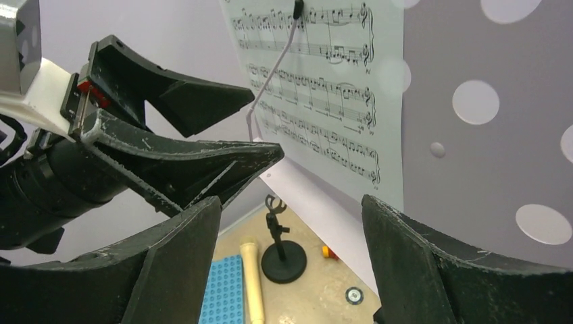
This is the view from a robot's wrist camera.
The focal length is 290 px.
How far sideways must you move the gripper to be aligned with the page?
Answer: 1.2 in right
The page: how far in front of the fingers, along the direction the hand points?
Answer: 3.8 in
